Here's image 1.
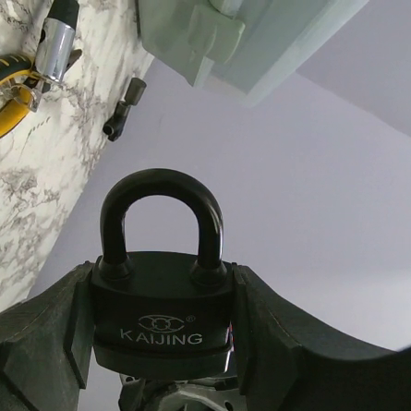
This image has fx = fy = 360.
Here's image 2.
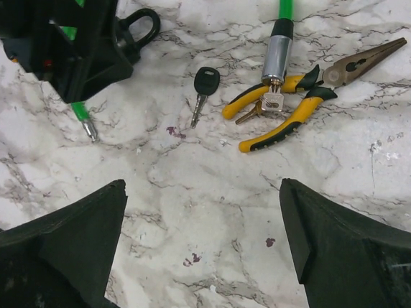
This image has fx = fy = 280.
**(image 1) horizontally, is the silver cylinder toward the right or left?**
left

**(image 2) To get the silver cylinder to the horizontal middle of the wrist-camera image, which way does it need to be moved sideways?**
left

